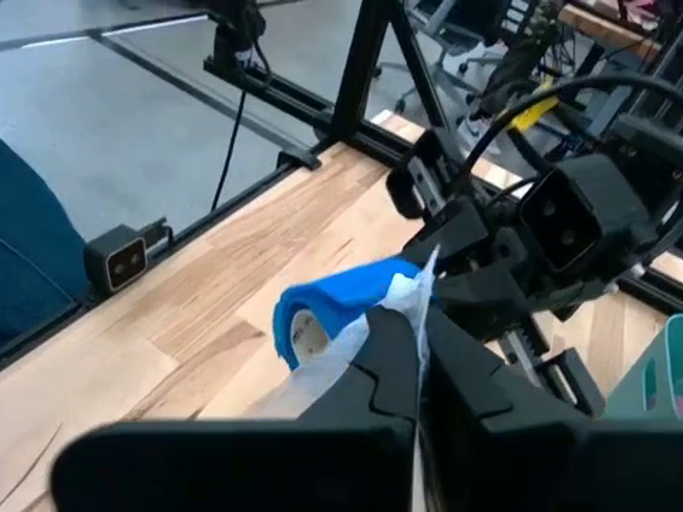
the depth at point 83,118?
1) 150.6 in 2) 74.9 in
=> 2)
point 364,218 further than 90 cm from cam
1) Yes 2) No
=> 2)
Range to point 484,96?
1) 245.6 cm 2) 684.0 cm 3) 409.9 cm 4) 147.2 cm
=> 1)
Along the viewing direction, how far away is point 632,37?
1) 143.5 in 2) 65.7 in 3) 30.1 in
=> 2)
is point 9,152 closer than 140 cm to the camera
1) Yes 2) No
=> 1)
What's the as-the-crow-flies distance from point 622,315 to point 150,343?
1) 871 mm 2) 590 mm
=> 2)
